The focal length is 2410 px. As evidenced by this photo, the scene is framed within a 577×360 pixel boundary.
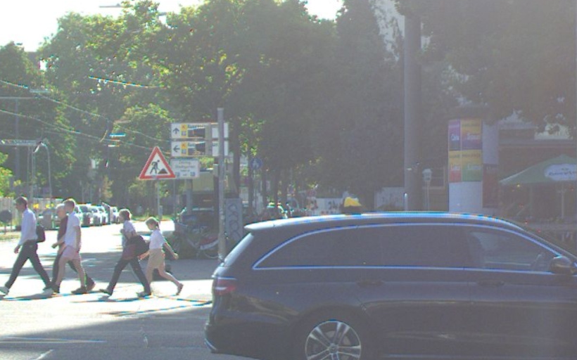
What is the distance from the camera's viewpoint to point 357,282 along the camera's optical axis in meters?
20.4

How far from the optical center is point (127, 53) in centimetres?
7936

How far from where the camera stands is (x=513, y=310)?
2024cm

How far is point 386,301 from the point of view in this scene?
20.3 metres

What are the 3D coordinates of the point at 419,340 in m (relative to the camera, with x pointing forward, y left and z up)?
(20.26, -1.10, -1.34)

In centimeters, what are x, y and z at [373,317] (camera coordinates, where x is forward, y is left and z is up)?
(2036, -72, -115)

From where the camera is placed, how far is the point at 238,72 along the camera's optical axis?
257 ft

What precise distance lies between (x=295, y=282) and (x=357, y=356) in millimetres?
815

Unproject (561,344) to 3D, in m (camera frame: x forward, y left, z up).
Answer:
(20.25, -2.30, -1.38)

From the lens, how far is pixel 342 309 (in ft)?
67.0

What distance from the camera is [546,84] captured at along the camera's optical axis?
4558 cm

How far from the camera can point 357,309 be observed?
2042cm

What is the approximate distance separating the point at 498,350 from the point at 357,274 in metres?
1.35

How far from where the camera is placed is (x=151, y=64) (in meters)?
79.7
